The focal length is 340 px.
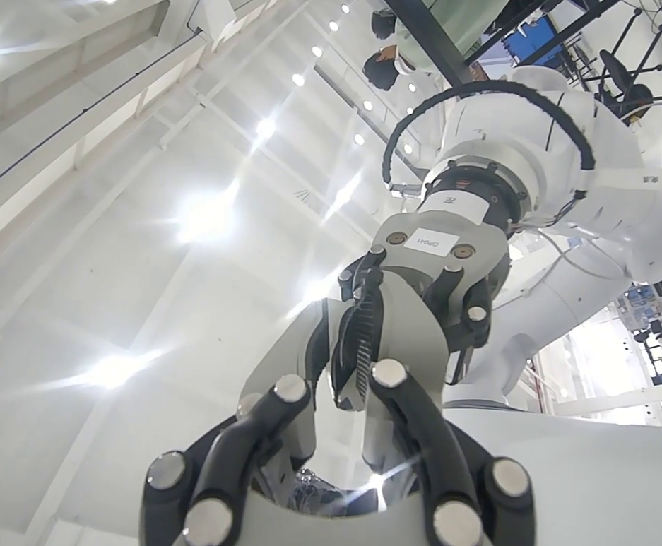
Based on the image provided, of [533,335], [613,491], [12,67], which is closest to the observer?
[613,491]

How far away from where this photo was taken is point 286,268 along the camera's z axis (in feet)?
14.349

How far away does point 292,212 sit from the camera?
4.671m

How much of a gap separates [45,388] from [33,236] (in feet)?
4.990

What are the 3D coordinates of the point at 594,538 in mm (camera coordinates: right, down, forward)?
(199, 199, 226)

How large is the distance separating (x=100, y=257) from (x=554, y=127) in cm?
408.9

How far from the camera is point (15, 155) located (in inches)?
123.09

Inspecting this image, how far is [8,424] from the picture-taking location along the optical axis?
8.350ft

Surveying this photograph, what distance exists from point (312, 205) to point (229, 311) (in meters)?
1.955

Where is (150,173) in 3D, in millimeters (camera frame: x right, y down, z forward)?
(-2106, -1191, 3951)

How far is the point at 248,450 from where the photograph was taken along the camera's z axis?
0.232 feet

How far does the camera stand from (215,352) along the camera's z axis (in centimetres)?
363.5

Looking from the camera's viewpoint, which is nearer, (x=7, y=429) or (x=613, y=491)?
(x=613, y=491)

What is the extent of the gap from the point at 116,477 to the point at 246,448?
12.483 feet

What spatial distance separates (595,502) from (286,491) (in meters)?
0.301

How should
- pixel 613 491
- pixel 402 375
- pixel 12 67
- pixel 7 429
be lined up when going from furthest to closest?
pixel 12 67, pixel 7 429, pixel 613 491, pixel 402 375

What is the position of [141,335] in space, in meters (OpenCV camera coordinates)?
(-1.918, 0.631, 3.350)

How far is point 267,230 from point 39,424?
10.146 ft

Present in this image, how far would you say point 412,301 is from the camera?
0.116 m

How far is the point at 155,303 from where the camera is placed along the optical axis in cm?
352.9

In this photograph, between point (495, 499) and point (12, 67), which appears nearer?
point (495, 499)

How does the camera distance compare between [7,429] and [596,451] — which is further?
[7,429]

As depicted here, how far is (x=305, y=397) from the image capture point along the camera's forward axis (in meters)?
0.083
